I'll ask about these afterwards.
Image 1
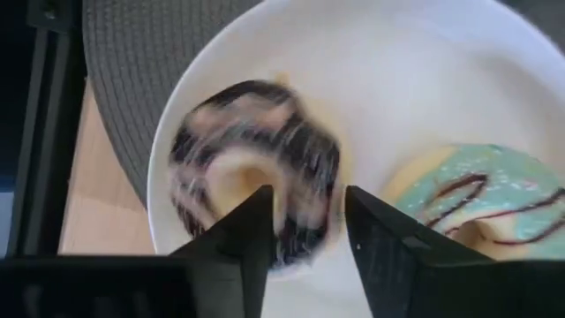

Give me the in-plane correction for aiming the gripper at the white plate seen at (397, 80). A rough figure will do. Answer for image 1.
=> Just 4 centimetres right and 4 centimetres up.
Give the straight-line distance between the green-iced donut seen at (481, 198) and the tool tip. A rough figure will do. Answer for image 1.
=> Around 7 centimetres, I'd say.
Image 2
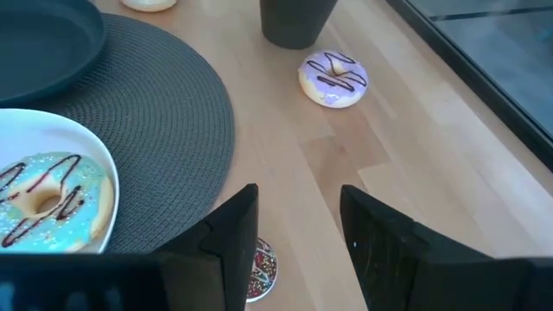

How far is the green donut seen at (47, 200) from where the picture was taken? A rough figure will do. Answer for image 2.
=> I'd estimate 21 centimetres.
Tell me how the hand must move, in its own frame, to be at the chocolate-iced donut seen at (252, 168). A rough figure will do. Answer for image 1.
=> Approximately 2 centimetres left, 1 centimetre up and 1 centimetre forward.
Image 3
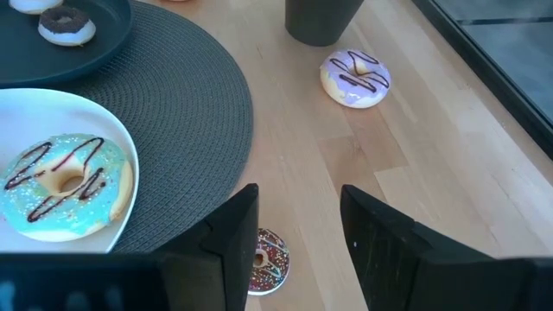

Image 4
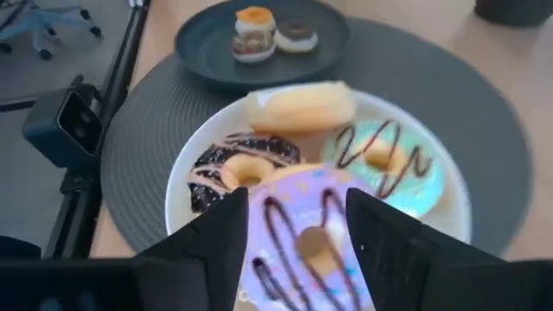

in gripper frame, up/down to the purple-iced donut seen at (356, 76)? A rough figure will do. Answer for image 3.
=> Offset is 3 centimetres up.
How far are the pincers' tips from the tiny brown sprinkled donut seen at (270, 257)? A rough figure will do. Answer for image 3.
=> Looks like 12 centimetres.
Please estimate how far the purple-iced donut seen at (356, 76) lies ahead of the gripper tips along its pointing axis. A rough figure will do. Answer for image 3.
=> I'd say 24 centimetres.
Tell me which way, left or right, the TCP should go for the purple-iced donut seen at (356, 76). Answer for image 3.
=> That's right.
